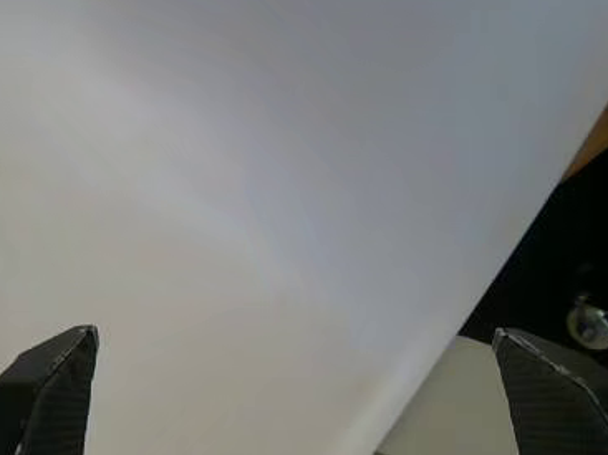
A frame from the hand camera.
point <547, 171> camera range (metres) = 0.318
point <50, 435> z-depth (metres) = 0.083
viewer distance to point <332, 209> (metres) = 0.374
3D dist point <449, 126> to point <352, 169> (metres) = 0.058
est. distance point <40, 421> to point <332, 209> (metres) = 0.301
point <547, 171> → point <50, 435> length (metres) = 0.279
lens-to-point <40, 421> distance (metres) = 0.079
